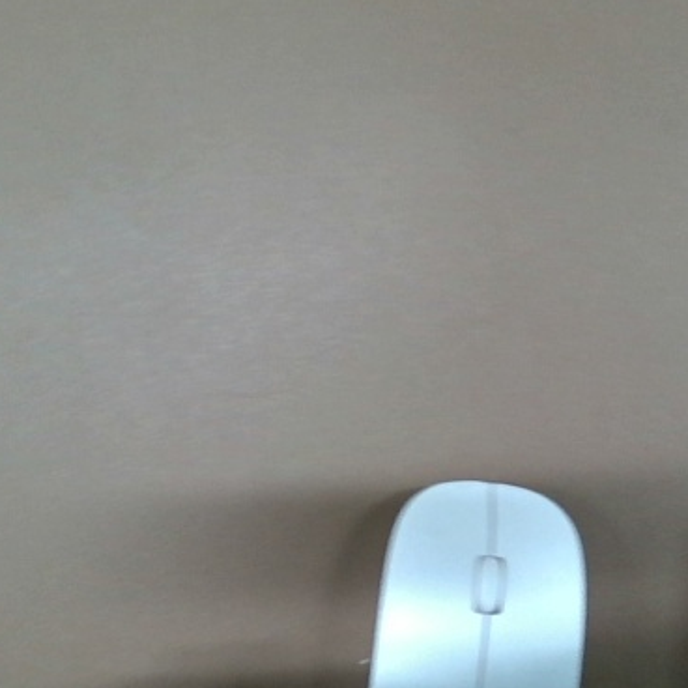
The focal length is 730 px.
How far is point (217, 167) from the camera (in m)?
0.212
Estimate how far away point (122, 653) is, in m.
0.219
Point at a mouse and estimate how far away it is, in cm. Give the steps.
Location: (481, 619)
Endpoints: (373, 659), (578, 686)
Apparent size = sqrt((578 - 373)**2 + (686 - 659)**2) = 207 px
Actual size ~ 5.9 cm
Distance from the camera = focal length * actual size / apparent size = 730 * 5.9 / 207 = 20.8 cm
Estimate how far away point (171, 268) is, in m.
0.213
